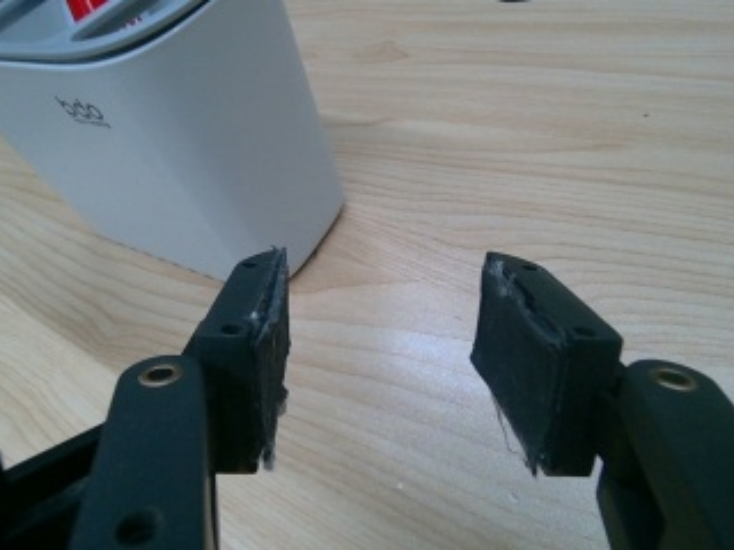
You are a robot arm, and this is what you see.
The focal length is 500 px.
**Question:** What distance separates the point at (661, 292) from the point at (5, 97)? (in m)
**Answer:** Approximately 0.238 m.

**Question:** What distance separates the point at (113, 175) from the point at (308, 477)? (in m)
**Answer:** Approximately 0.130 m.

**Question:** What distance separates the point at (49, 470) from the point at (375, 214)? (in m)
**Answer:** Approximately 0.180 m.

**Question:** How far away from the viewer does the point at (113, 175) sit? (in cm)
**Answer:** Looks like 18.3 cm.

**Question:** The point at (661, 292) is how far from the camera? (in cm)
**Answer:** The point at (661, 292) sits about 17.2 cm away.

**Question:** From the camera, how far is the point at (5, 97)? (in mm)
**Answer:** The depth is 170 mm.

